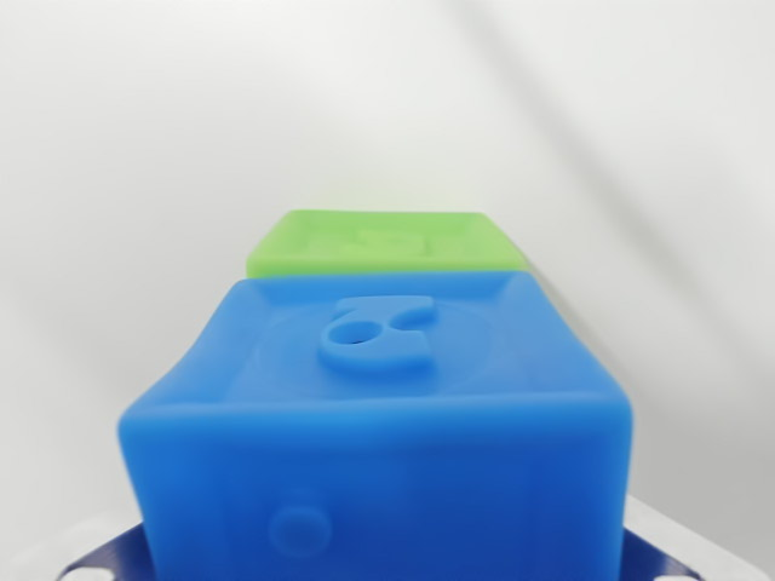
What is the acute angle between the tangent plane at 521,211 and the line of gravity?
About 90°.
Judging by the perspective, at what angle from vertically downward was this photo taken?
About 16°.
